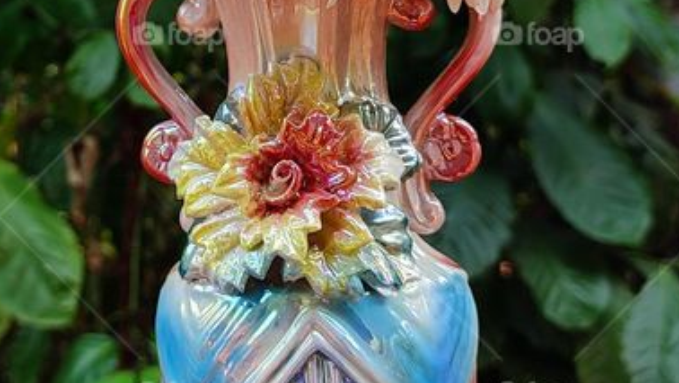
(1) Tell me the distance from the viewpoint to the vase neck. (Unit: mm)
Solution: Roughly 835 mm
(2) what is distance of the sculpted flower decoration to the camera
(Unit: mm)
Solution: Roughly 806 mm
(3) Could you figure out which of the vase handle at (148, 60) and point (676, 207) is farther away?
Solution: Point (676, 207)
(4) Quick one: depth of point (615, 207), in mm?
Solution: Roughly 1109 mm
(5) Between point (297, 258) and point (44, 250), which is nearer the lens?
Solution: Point (297, 258)
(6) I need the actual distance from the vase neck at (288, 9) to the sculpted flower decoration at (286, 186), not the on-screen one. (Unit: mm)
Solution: Roughly 66 mm
